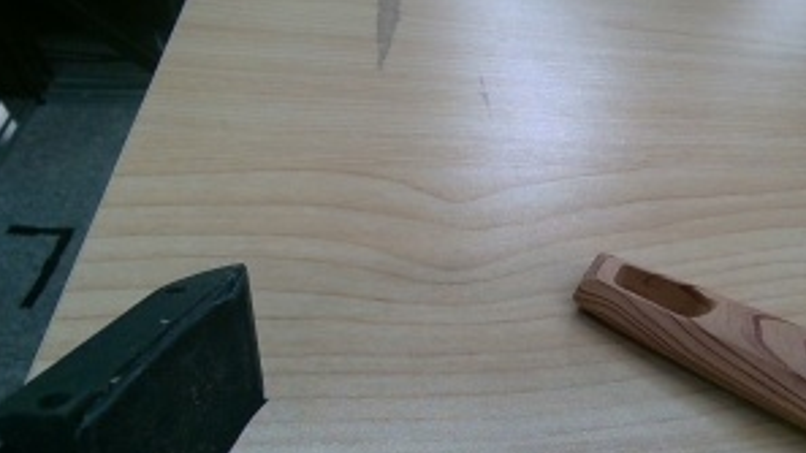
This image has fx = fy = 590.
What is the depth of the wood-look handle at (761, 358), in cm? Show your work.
Actual size: about 1.8 cm
Edge pixels: (744, 393), (781, 321)
Size in pixels = sqrt((781 - 744)^2 + (393 - 321)^2) = 81 px
Depth = focal length * actual size / size in pixels = 590 * 1.8 / 81 = 13.1 cm
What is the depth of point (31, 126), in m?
1.071
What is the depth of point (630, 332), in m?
0.138
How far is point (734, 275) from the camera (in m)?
0.159
